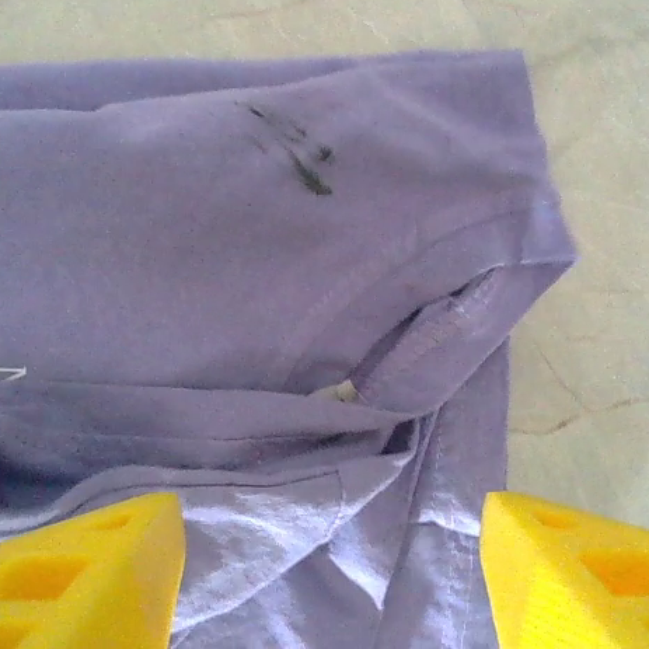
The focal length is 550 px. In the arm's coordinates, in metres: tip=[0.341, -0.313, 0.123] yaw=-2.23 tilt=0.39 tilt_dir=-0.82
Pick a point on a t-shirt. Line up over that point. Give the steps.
T-shirt: at (209, 243)
Spot straight below the gripper: (314, 423)
Offset right in the picture ≈ -0.030 m
Offset up in the picture ≈ 0.052 m
Picture right, in the arm's axes = (cos(yaw), sin(yaw)) = (cos(-2.23), sin(-2.23)) = (-0.612, -0.790)
Picture up, in the arm's axes = (-sin(yaw), cos(yaw)) = (0.790, -0.612)
Move = offset right · picture right + offset up · picture up = -0.030 · (-0.612, -0.790) + 0.052 · (0.790, -0.612) = (0.059, -0.008) m
Target = tip + move = (0.341, -0.313) + (0.059, -0.008) = (0.400, -0.321) m
Length of the move = √(0.059² + (-0.008)²) = 0.060 m
Lined up to begin with (within 0.02 m)? 0.060 ≥ 0.02, so no
